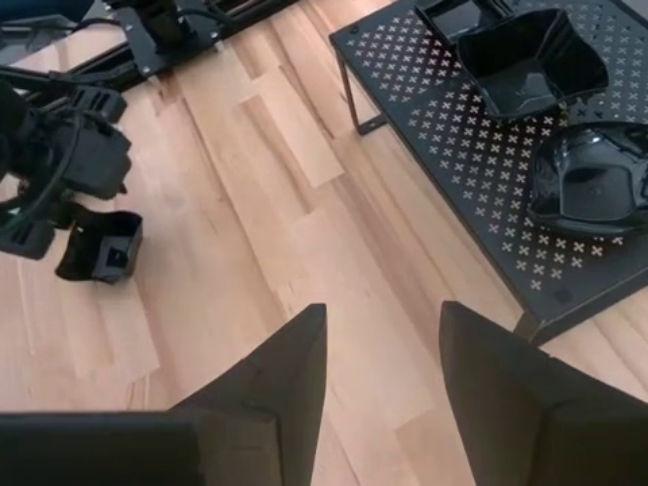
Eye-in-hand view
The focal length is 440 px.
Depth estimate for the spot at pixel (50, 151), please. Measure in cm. Around 37.5 cm.
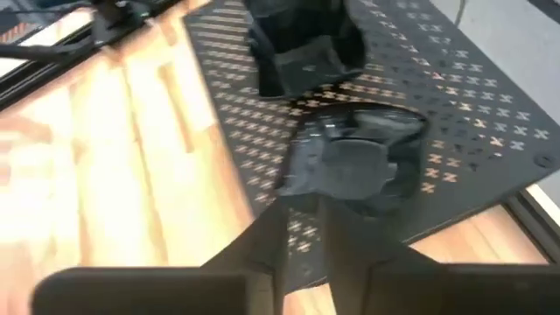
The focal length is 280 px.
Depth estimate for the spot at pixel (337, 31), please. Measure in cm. Around 24.4 cm.
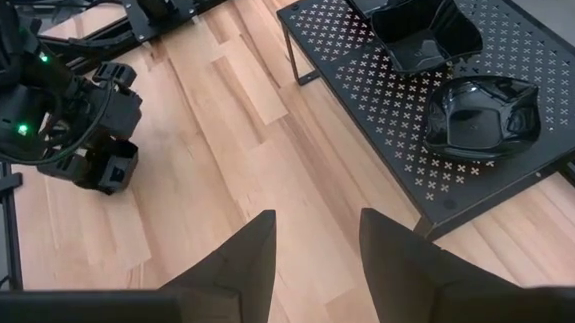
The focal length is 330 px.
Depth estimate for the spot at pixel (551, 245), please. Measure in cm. Around 37.0 cm.
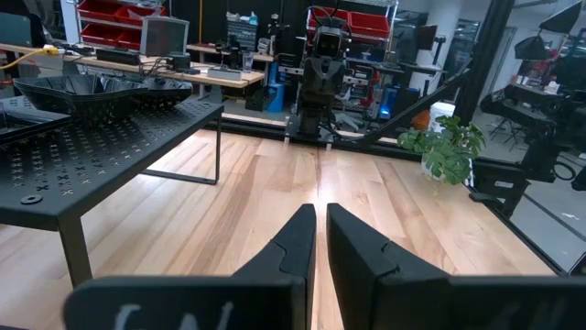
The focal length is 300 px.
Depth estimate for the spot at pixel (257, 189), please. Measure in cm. Around 50.8 cm.
